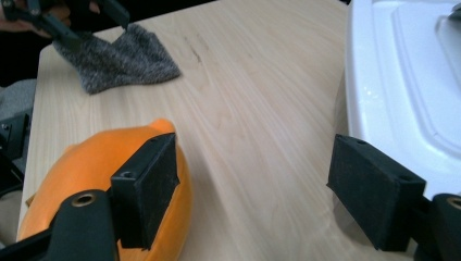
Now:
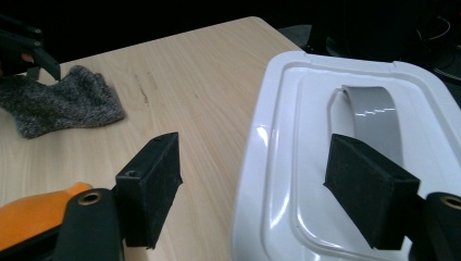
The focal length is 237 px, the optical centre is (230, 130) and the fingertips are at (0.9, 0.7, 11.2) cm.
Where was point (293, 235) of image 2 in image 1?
[429, 145]
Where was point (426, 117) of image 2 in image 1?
out of view
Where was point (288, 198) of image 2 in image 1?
[413, 112]
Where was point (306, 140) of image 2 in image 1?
[420, 65]
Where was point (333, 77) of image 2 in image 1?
[431, 7]
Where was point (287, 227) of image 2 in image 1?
[420, 139]
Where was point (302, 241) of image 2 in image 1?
[444, 149]
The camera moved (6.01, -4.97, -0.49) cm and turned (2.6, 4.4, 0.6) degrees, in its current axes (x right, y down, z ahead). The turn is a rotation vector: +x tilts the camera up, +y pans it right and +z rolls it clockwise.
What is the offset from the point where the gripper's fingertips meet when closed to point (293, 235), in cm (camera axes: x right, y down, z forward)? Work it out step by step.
Match in image 1: (429, 145)
Lens distortion: small
Without the rotation = (429, 145) rotated by (-2.6, -4.4, -0.6) degrees = (401, 153)
Disparity in x = 401 - 293 = 108 px
Pixels from centre = 401 - 230 = 171 px
Depth = (focal length * move right - pixels from centre * move ahead) / disparity = (237 * 6.01 - 171 * (-0.49)) / 108 = (1424.37 - (-83.79)) / 108 = 1508.16 / 108 = 14.0 cm
Right of the camera = (x - centre x) * depth / focal length = (293 - 230) * 14.0 / 237 = 3.7 cm
Down from the camera = (y - centre y) * depth / focal length = (235 - 130) * 14.0 / 237 = 6.2 cm
Offset = (right, down, depth) - fingertips = (3.7, 6.2, 14.0) - (0.9, 0.7, 11.2) = (2.8, 5.5, 2.8) cm
Would closing now pinch that exact spot? no
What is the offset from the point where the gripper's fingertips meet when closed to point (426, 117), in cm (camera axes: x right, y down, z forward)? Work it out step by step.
Match in image 1: out of view, so can't triangulate
Estimated depth: about 21.4 cm
Right of the camera: about 17.9 cm
Down from the camera: about -1.1 cm
Offset = (right, down, depth) - fingertips = (17.9, -1.1, 21.4) - (0.9, 0.7, 11.2) = (17.0, -1.8, 10.2) cm
Would closing now pinch that exact spot? no
